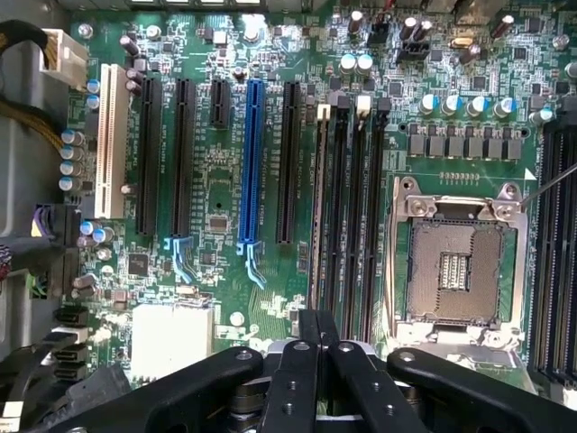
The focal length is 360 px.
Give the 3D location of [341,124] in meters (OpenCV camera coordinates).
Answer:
(0.029, -0.053, 0.195)

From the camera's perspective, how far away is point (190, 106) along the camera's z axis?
0.668ft

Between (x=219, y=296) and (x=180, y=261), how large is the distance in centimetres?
3.1

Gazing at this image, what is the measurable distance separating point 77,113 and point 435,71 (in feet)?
0.692

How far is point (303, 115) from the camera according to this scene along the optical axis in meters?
0.203

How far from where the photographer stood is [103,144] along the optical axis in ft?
0.640

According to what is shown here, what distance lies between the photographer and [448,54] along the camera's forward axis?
197 millimetres

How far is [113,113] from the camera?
0.641 ft

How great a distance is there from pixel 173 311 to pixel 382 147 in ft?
0.498

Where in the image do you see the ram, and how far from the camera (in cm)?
(317,216), 20.1 cm

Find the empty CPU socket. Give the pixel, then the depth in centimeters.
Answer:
[455,262], 19.8 centimeters

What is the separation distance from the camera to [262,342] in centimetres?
20.7

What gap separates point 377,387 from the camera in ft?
0.285

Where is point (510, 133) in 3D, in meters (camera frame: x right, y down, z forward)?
(0.124, -0.048, 0.195)

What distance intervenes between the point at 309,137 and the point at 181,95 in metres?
0.076

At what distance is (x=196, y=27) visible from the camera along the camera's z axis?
207 mm
